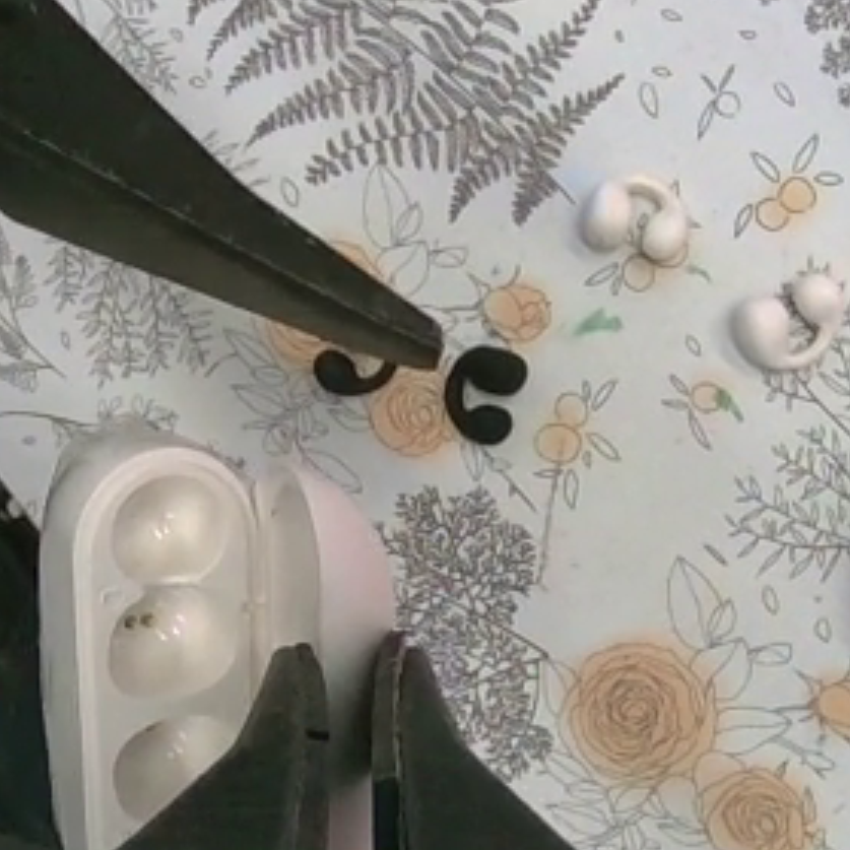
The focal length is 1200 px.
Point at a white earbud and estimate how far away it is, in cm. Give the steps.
Location: (766, 321)
Endpoints: (742, 349), (842, 305)
Size in pixels = √((842 − 742)² + (349 − 305)²) = 109 px
Real size ≈ 2.7 cm
Depth = focal length × real size / size in pixels = 1200 × 2.7 / 109 = 29.7 cm
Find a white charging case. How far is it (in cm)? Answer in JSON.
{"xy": [181, 568], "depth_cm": 15.1}
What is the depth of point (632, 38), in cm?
33.0
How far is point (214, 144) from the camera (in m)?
0.361
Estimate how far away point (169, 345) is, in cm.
36.5
